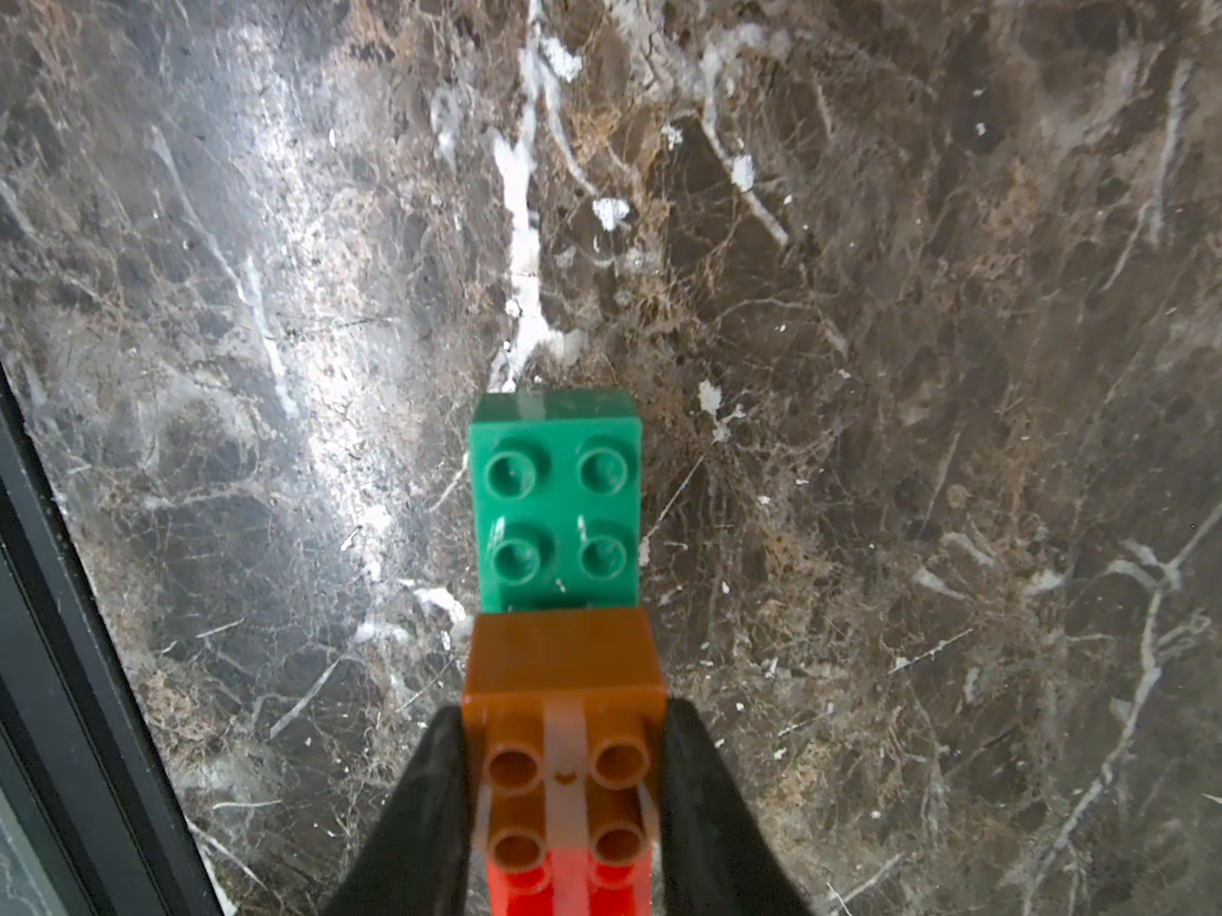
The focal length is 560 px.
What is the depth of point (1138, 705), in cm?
22.7
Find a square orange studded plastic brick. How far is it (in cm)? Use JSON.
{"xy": [563, 673], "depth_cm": 8.9}
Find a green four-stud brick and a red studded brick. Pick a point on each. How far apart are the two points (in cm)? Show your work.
Green four-stud brick: pixel (555, 509), depth ≈ 10.0 cm
Red studded brick: pixel (563, 884), depth ≈ 9.3 cm
Difference across the image ≈ 5.8 cm
Depth difference = 10.0 − 9.3 = 0.7 cm
Straight-line distance = √(difference across the image² + depth difference²) = √(5.8² + 0.7²) = 5.8 cm
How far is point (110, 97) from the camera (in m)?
0.150
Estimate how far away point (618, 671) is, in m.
0.089
